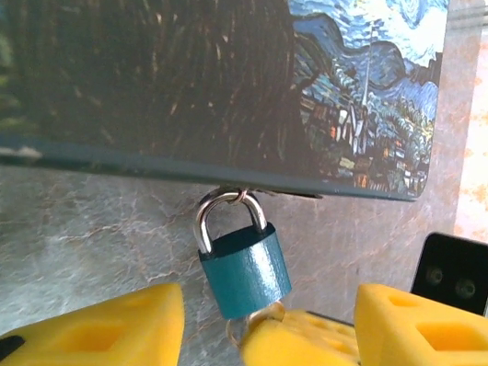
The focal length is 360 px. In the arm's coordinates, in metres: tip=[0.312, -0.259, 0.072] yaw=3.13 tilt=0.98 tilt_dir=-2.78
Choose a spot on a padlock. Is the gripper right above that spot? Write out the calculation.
Padlock: at (246, 269)
Where the gripper would land: (200, 276)
Gap right in the picture ≈ 0.010 m
Gap up in the picture ≈ 0.001 m
Picture right, in the arm's axes = (cos(yaw), sin(yaw)) = (cos(3.13), sin(3.13)) = (-1.000, 0.012)
Picture up, in the arm's axes = (-sin(yaw), cos(yaw)) = (-0.012, -1.000)
Move = gap right × picture right + gap up × picture up = 0.010 × (-1.000, 0.012) + 0.001 × (-0.012, -1.000) = (-0.010, -0.001) m
Goal = tip + move = (0.312, -0.259) + (-0.010, -0.001) = (0.302, -0.260) m
Length of the move = √((-0.010)² + (-0.001)²) = 0.010 m
Lined up (within 0.02 m)? 0.010 < 0.02, so yes
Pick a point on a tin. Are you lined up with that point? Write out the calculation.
Tin: at (251, 65)
Where the gripper would land: (200, 276)
Gap right in the picture ≈ -0.022 m (as if seen from straight overhead; perspective puts the point's pixel right of the landing spot)
Gap up in the picture ≈ 0.057 m
Picture right, in the arm's axes = (cos(yaw), sin(yaw)) = (cos(3.13), sin(3.13)) = (-1.000, 0.012)
Picture up, in the arm's axes = (-sin(yaw), cos(yaw)) = (-0.012, -1.000)
Move = gap right × picture right + gap up × picture up = -0.022 × (-1.000, 0.012) + 0.057 × (-0.012, -1.000) = (0.021, -0.057) m
Goal = tip + move = (0.312, -0.259) + (0.021, -0.057) = (0.333, -0.316) m
Length of the move = √(0.021² + (-0.057)²) = 0.061 m
Lined up (within 0.02 m)? 0.061 ≥ 0.02, so no
